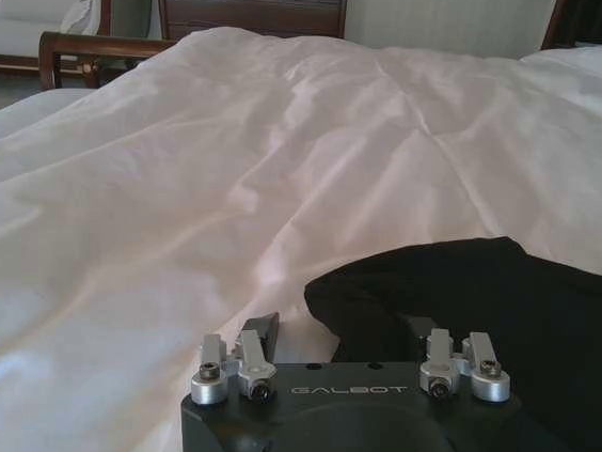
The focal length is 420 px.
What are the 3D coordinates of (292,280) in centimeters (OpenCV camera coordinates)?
(-0.5, 3.5, 27.4)

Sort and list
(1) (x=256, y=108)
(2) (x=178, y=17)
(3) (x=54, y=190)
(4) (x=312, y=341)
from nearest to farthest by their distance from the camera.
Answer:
(4) (x=312, y=341) → (3) (x=54, y=190) → (1) (x=256, y=108) → (2) (x=178, y=17)

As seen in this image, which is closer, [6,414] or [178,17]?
[6,414]

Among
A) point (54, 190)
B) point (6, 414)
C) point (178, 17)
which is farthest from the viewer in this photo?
point (178, 17)

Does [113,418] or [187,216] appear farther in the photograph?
[187,216]

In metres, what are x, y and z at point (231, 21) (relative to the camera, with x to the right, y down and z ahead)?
(-0.434, -1.273, 2.642)

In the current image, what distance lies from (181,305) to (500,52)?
3.627 metres

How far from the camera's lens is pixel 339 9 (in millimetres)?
2610

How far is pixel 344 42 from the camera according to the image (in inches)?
48.77

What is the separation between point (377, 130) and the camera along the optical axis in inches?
20.92

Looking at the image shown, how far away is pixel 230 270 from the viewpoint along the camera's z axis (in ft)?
0.932

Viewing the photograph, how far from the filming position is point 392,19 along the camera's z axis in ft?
10.138

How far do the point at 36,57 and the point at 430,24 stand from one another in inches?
103.53

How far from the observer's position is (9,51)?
8.189ft

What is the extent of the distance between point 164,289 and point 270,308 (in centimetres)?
6.6

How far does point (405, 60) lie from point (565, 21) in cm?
268.0

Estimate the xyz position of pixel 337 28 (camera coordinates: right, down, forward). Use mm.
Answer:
(235, -1252, 2665)

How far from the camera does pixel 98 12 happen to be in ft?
7.801

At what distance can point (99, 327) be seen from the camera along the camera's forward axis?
225 millimetres

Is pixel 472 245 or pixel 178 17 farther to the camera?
pixel 178 17

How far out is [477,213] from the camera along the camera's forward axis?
36.5 centimetres

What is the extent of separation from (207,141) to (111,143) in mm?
99

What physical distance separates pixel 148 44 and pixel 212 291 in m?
1.303
